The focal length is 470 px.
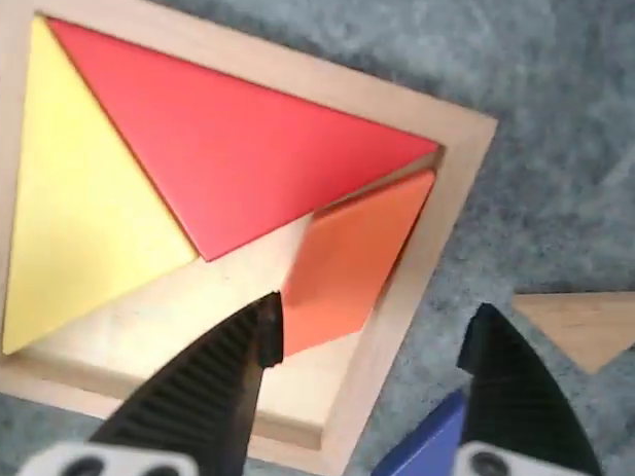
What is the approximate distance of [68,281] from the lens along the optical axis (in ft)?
0.434

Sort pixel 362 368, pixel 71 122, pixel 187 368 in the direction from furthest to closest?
pixel 362 368 → pixel 71 122 → pixel 187 368

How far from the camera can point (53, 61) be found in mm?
111

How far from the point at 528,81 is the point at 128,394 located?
0.482ft

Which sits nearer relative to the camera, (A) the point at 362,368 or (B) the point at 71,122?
(B) the point at 71,122

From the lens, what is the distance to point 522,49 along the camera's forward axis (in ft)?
0.380

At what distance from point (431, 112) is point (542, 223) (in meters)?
0.048

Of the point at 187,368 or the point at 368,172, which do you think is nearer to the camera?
the point at 187,368

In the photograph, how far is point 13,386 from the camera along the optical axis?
0.147m

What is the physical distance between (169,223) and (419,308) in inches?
3.06

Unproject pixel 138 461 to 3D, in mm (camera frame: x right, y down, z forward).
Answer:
(-28, 34, 72)

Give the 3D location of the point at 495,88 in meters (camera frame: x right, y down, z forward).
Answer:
(0.045, -0.038, 0.119)

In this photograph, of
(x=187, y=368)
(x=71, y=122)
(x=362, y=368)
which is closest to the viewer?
(x=187, y=368)

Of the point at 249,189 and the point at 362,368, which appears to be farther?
the point at 362,368

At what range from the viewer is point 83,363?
0.493 feet

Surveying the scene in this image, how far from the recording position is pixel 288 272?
132 millimetres

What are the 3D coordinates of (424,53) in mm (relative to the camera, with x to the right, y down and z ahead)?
(27, -46, 117)

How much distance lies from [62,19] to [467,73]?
9.9 cm

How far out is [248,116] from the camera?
0.376 feet

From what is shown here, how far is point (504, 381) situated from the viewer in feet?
0.304

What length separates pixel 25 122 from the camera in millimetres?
116

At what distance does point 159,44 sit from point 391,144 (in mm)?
60

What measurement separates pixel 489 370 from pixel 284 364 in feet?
0.233
